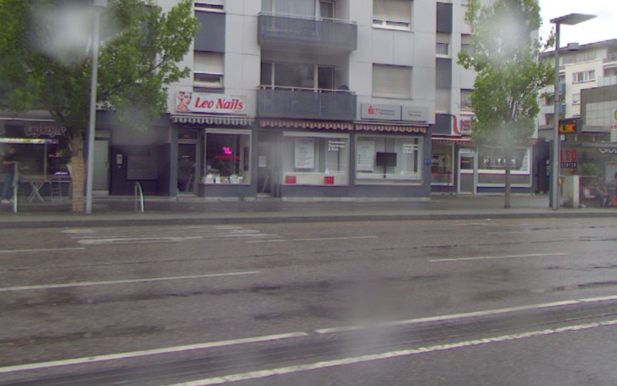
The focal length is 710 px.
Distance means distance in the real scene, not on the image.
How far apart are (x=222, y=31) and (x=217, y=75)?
159 cm

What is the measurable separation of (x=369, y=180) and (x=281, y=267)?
68.0 feet

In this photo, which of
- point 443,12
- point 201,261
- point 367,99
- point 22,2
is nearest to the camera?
point 201,261

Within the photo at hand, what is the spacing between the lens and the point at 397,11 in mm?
30036

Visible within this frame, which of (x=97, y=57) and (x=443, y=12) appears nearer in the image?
(x=97, y=57)

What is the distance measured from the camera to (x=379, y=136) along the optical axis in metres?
30.4

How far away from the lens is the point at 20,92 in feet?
59.3

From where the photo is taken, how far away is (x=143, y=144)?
90.9 ft

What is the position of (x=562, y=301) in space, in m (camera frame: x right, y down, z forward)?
(2.55, 1.04, 7.43)

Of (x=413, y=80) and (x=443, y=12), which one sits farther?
(x=443, y=12)

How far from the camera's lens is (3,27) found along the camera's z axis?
1734 centimetres

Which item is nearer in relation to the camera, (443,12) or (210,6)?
(210,6)

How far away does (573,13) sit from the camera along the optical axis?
2381cm

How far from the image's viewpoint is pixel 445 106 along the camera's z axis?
37005 mm

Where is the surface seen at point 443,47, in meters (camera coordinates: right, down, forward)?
(6.95, -7.27, 37.04)

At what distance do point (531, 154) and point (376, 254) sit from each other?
37.3 meters

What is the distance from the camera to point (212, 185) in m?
26.8

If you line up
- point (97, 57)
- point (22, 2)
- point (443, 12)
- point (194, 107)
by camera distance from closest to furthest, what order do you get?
point (22, 2) < point (97, 57) < point (194, 107) < point (443, 12)

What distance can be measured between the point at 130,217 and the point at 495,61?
663 inches

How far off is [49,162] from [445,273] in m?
18.9

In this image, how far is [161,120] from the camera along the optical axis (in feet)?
87.7

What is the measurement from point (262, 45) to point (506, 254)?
19214 mm

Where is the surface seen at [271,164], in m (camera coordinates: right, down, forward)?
(-1.54, -1.13, 28.53)
